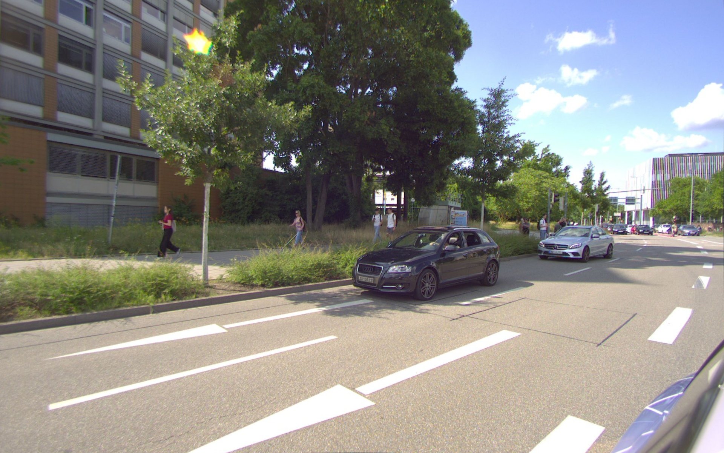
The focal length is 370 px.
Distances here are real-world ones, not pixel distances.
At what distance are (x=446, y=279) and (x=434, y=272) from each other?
0.43m

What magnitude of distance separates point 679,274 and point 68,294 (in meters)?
14.9

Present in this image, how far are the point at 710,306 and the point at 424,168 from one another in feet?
48.0

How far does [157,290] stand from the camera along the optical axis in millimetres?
6805

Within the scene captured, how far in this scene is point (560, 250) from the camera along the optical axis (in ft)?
49.5

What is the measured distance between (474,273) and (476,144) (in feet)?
25.8

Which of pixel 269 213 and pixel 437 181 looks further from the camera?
pixel 269 213

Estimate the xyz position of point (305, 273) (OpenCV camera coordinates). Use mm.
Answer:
(-1215, 1141, 8728)

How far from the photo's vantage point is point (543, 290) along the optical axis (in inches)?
330

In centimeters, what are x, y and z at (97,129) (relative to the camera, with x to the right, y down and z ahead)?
(-2186, -749, 3155)

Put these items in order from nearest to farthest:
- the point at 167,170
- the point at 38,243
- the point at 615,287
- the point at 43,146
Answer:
1. the point at 615,287
2. the point at 38,243
3. the point at 43,146
4. the point at 167,170

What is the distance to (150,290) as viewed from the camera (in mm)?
6577

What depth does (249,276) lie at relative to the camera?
328 inches

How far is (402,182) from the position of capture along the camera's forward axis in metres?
23.2

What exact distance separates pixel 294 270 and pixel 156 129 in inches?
154

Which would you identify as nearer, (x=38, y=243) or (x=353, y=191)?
(x=38, y=243)

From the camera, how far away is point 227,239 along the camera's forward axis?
15.8m

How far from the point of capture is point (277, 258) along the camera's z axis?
9166 millimetres

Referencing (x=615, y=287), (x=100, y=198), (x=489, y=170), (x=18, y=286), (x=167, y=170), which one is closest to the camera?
(x=18, y=286)

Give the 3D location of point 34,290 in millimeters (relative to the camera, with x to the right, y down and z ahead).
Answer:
(-4889, 999, 5665)

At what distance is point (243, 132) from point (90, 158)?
16909 mm

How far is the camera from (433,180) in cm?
2083

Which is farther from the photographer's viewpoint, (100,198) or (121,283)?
(100,198)
